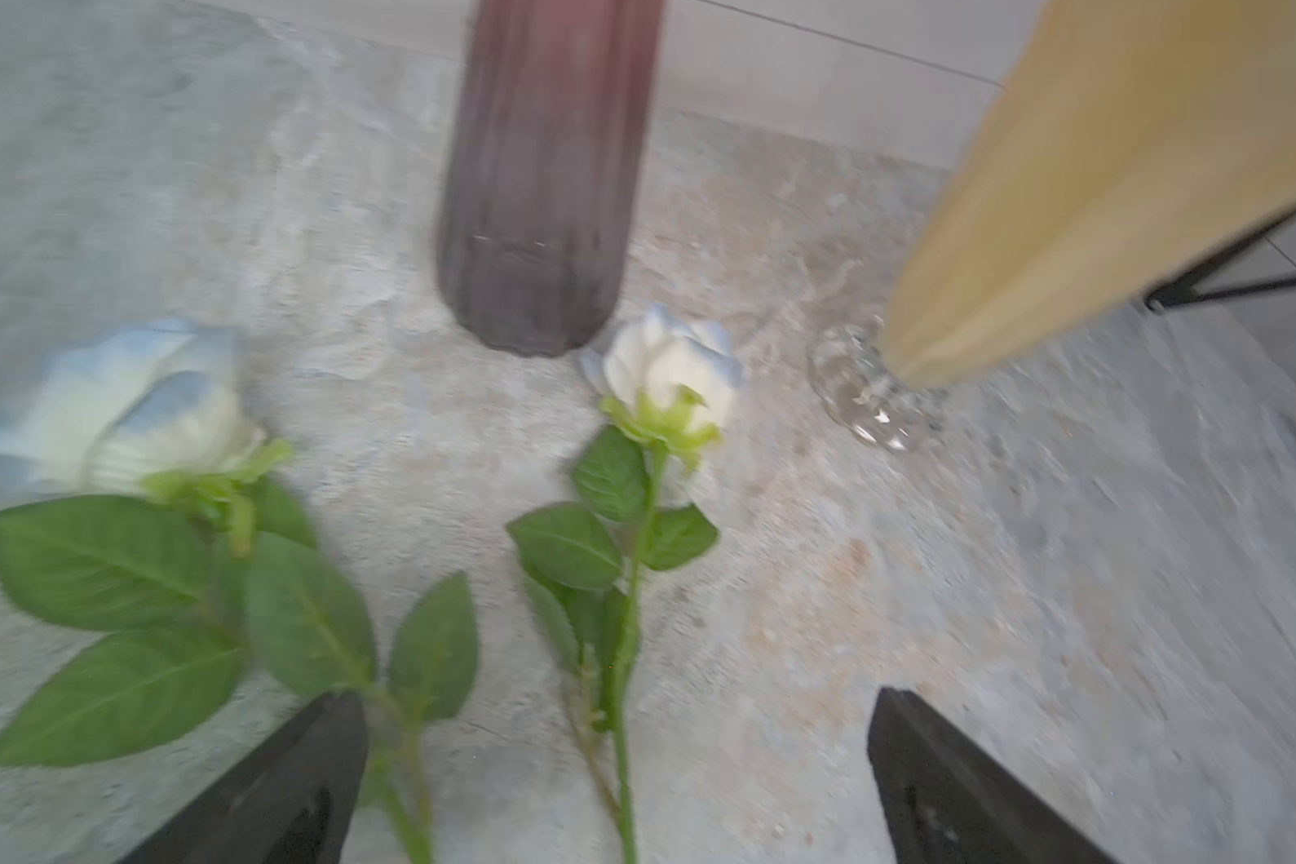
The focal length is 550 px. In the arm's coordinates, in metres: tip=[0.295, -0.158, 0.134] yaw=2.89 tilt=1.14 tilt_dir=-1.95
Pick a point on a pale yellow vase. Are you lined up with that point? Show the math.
Pale yellow vase: pixel (1215, 83)
Going straight down, the gripper lands at: (528, 774)
Offset right in the image ≈ 0.159 m
Offset up in the image ≈ 0.145 m
Image right, in the arm's axes = (cos(yaw), sin(yaw)) = (cos(2.89), sin(2.89)) = (-0.969, 0.249)
Image up, in the arm's axes = (-sin(yaw), cos(yaw)) = (-0.249, -0.969)
Move = offset right × image right + offset up × image up = 0.159 × (-0.969, 0.249) + 0.145 × (-0.249, -0.969) = (-0.190, -0.101) m
New position = tip + move = (0.295, -0.158) + (-0.190, -0.101) = (0.105, -0.259) m
Length of the move = √((-0.190)² + (-0.101)²) = 0.215 m
Lined up (within 0.02 m)? 0.215 ≥ 0.02, so no
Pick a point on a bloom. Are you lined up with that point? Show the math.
Bloom: pixel (133, 409)
Going straight down, the gripper lands at: (528, 774)
Offset right in the image ≈ -0.140 m
Offset up in the image ≈ 0.085 m
Image right, in the arm's axes = (cos(yaw), sin(yaw)) = (cos(2.89), sin(2.89)) = (-0.969, 0.249)
Image up, in the arm's axes = (-sin(yaw), cos(yaw)) = (-0.249, -0.969)
Move = offset right × image right + offset up × image up = -0.140 × (-0.969, 0.249) + 0.085 × (-0.249, -0.969) = (0.114, -0.117) m
New position = tip + move = (0.295, -0.158) + (0.114, -0.117) = (0.409, -0.275) m
Length of the move = √(0.114² + (-0.117)²) = 0.163 m
Lined up (within 0.02 m)? 0.163 ≥ 0.02, so no
